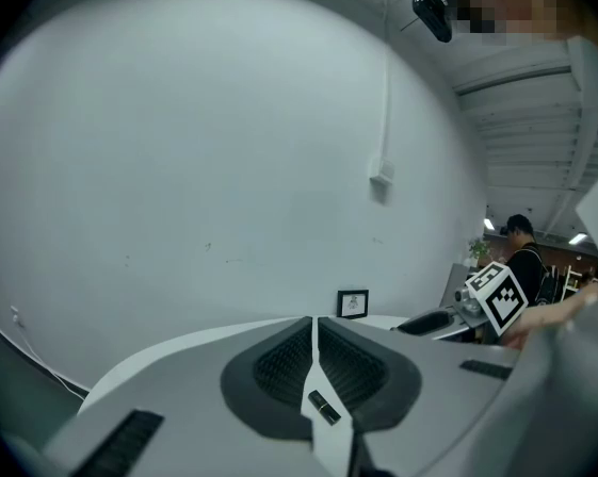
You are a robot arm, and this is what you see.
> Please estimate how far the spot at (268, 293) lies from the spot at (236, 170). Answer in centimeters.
approx. 37.3 centimeters
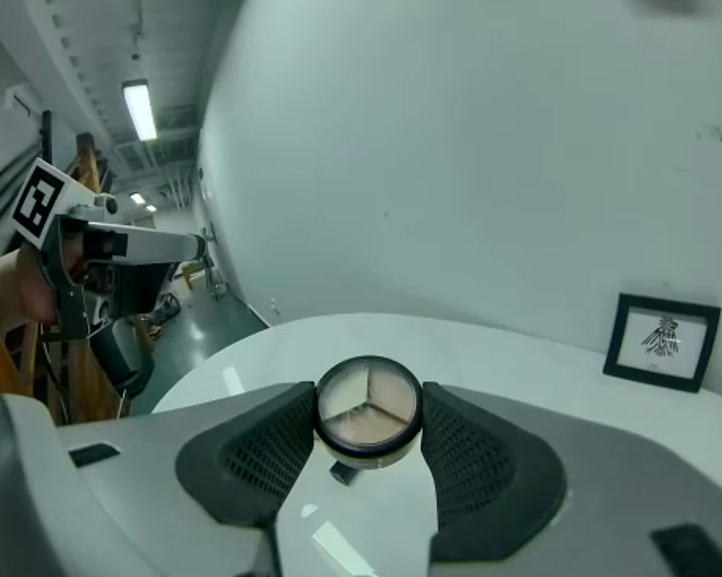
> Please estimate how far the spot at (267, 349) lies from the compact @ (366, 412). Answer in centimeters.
approx. 45.1 centimeters
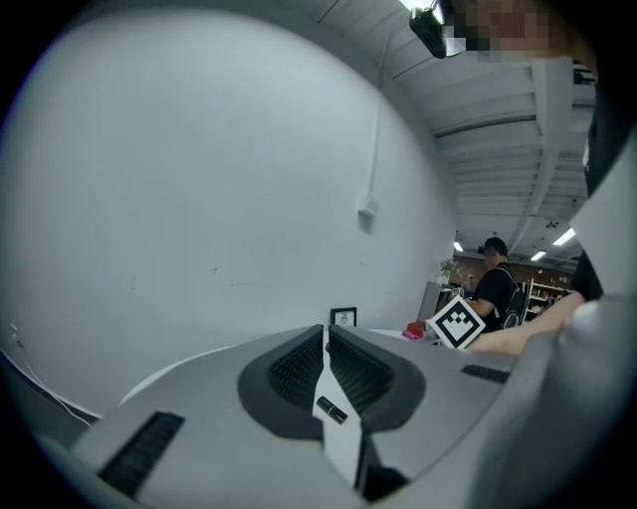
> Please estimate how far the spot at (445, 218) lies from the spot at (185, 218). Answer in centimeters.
approx. 205.9 centimeters
